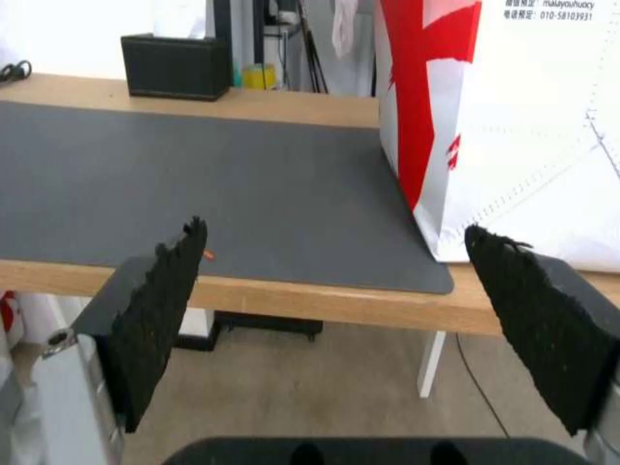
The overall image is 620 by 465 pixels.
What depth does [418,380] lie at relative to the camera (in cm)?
140.9

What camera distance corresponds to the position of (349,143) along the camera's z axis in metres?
0.569

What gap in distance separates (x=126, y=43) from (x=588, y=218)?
32.39 inches

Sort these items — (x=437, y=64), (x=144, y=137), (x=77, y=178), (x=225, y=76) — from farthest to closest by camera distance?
(x=225, y=76) > (x=144, y=137) > (x=77, y=178) > (x=437, y=64)

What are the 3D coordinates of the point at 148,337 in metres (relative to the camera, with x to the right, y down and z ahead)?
(-0.043, 0.020, 0.083)

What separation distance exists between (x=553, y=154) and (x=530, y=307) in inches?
9.11

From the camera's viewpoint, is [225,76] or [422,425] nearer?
[225,76]

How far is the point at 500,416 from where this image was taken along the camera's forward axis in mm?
1343

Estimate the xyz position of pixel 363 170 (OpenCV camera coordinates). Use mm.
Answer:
(81, -75, 484)

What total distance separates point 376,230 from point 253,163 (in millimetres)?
209

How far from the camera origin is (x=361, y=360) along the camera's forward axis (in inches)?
58.60

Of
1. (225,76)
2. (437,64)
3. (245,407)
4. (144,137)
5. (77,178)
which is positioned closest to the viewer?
(437,64)

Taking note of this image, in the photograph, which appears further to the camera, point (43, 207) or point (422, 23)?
point (43, 207)

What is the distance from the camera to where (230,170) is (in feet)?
1.479

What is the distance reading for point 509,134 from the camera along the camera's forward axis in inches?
10.33

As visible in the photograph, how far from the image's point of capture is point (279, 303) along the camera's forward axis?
11.53 inches

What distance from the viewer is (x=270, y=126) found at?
0.603 m

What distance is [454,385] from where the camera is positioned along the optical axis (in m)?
1.439

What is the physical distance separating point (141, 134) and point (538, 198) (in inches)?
22.25

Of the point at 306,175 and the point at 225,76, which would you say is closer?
the point at 306,175

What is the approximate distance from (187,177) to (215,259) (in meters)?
0.158

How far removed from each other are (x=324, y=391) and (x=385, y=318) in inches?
44.93

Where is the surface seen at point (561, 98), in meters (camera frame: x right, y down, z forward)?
(0.201, -0.083, 0.248)
